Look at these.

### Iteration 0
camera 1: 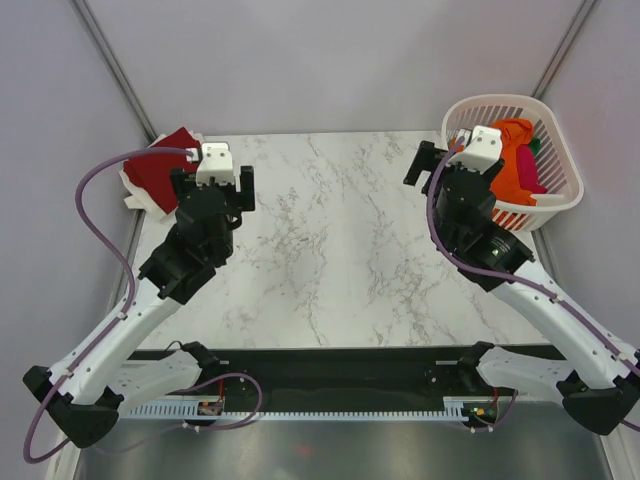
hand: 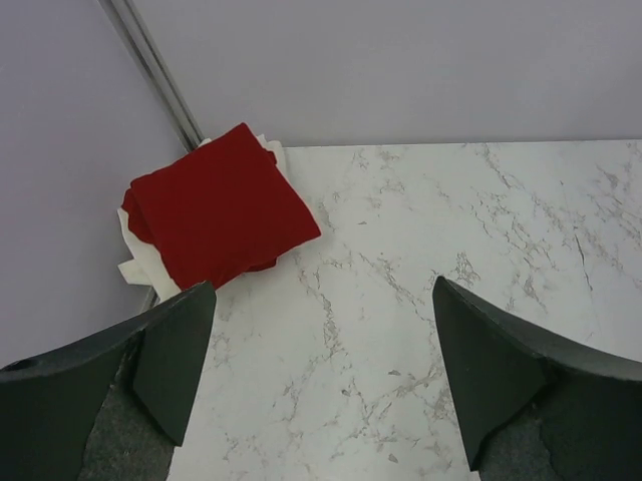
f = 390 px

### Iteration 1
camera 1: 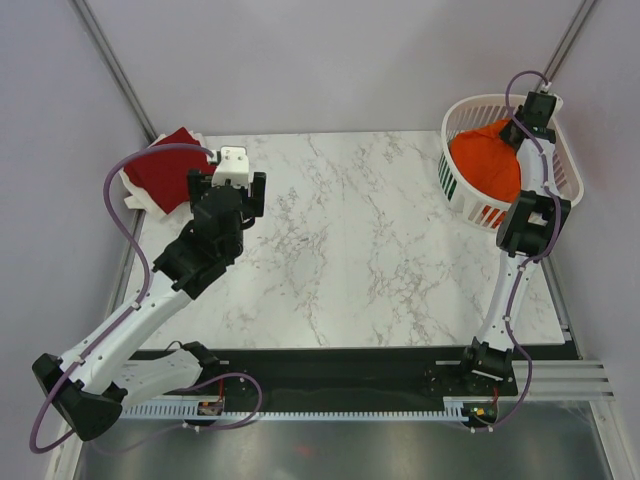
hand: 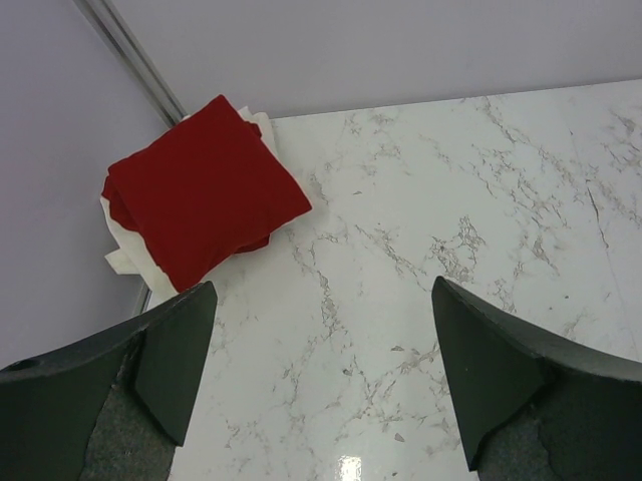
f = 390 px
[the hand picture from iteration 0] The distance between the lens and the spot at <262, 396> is 47.7 centimeters.
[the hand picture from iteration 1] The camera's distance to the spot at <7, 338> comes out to 41.7 centimeters.
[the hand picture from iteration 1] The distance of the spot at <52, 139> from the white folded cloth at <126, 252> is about 16.1 centimeters.
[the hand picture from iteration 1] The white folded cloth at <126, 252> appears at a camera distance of 50.2 centimeters.
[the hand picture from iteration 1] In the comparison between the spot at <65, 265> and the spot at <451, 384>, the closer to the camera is the spot at <451, 384>.
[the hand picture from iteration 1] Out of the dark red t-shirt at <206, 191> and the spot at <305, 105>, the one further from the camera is the spot at <305, 105>.
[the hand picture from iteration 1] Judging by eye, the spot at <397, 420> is 40.7 centimeters from the camera.
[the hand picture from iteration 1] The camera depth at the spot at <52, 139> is 47.5 centimeters.
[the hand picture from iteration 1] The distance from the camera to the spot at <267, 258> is 54.2 centimeters.
